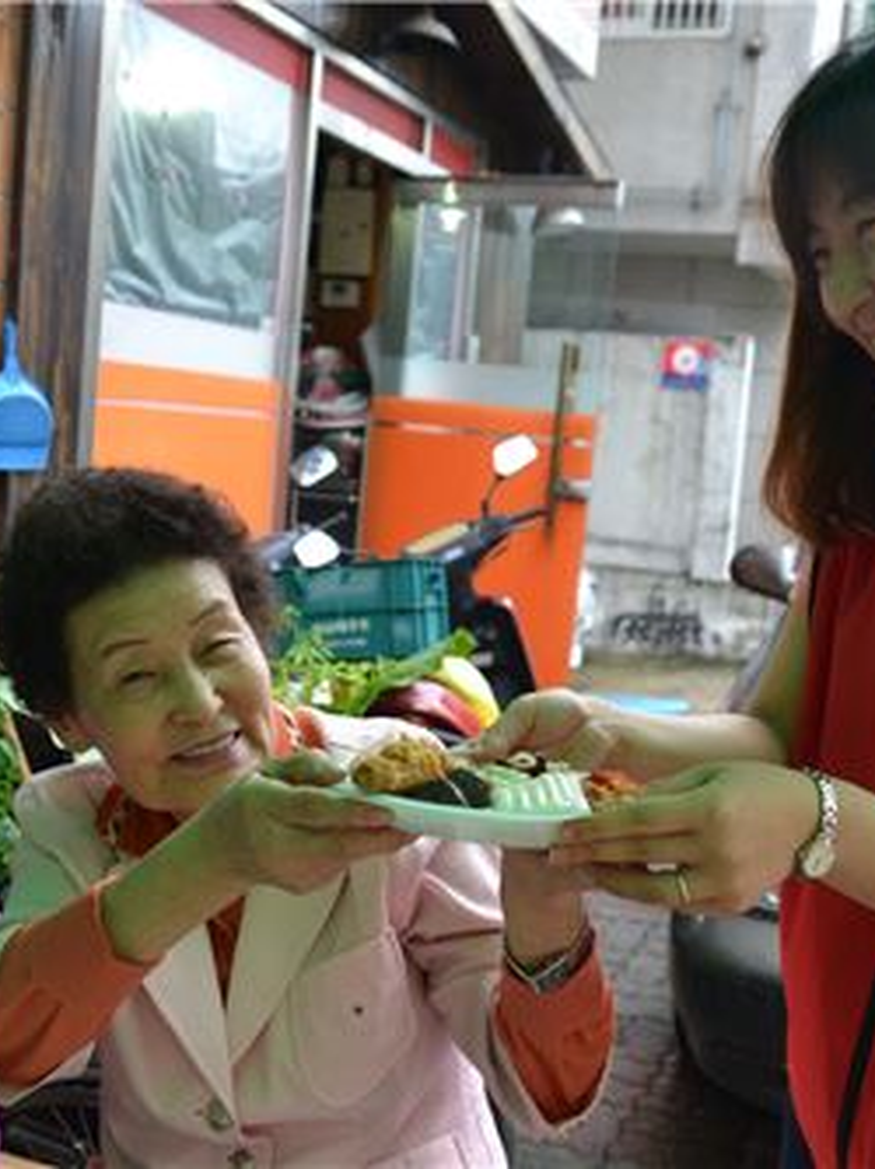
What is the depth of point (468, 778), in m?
1.196
